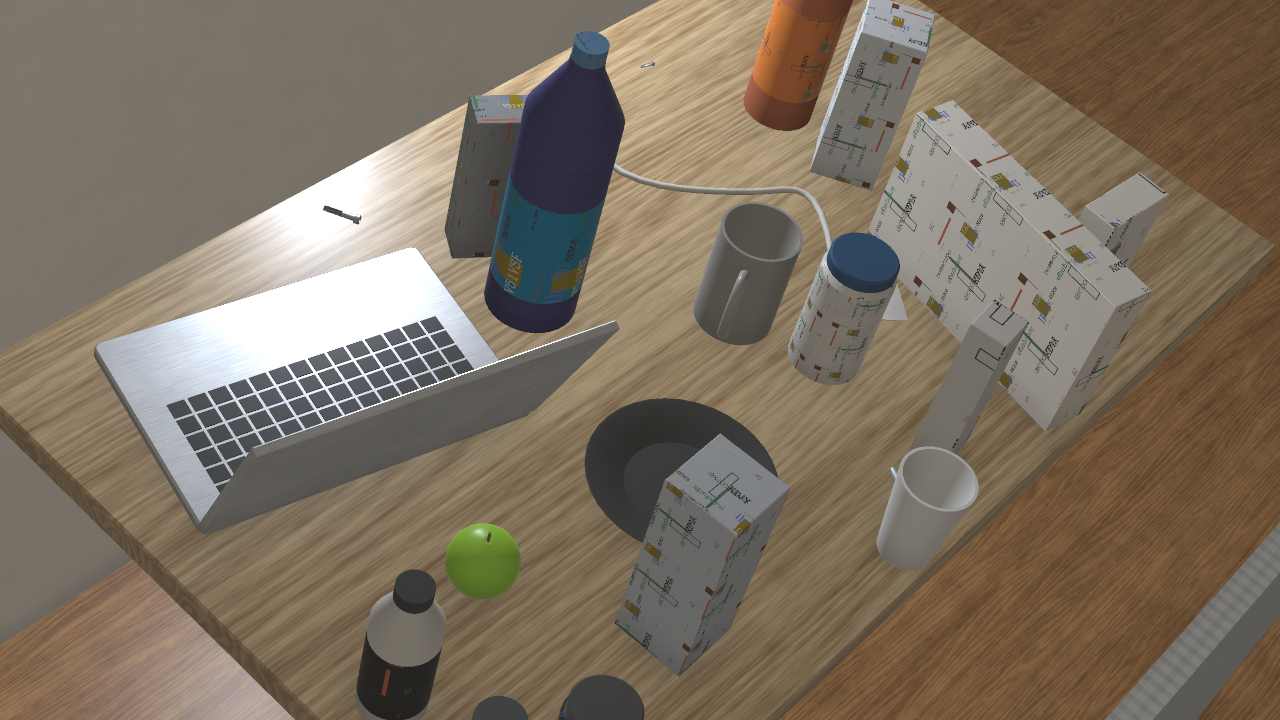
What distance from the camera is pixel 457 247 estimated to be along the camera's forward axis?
1.816 meters

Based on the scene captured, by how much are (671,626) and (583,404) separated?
0.279 metres

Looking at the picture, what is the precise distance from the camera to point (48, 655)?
7.190ft

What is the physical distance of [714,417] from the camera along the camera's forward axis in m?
1.737

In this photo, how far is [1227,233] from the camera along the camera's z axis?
209.9cm

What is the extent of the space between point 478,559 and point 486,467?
14.8 cm

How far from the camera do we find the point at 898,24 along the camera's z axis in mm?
1906

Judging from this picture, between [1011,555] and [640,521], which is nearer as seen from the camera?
[640,521]

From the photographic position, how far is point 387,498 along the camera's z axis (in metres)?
1.623

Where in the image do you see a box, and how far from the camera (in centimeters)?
(971, 378), 169.5 centimeters

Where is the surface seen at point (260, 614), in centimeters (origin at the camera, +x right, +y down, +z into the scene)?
(-30.1, 20.2, 152.1)

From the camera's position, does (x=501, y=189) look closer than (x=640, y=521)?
No

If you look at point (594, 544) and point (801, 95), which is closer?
point (594, 544)

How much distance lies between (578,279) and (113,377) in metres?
0.421

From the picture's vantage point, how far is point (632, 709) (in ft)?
4.648

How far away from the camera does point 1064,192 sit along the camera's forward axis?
2.088 metres

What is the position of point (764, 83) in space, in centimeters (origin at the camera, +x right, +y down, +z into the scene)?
(13.1, -29.2, 202.5)

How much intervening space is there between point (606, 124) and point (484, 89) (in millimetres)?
647
